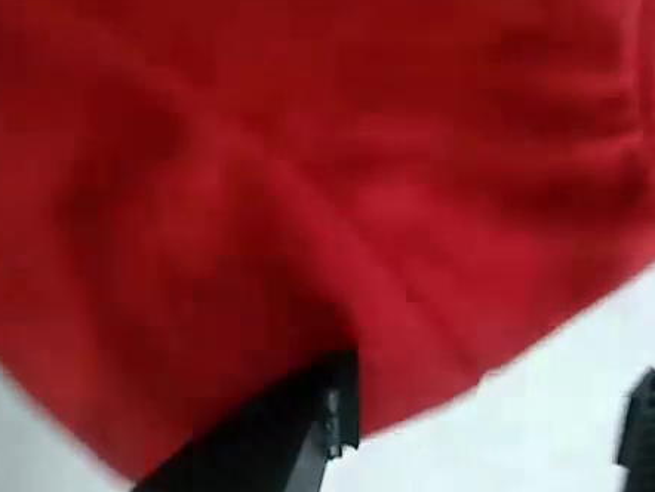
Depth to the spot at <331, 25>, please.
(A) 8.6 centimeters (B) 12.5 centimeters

B

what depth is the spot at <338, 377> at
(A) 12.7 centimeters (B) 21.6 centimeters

A

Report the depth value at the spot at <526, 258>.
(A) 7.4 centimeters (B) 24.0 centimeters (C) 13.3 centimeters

C

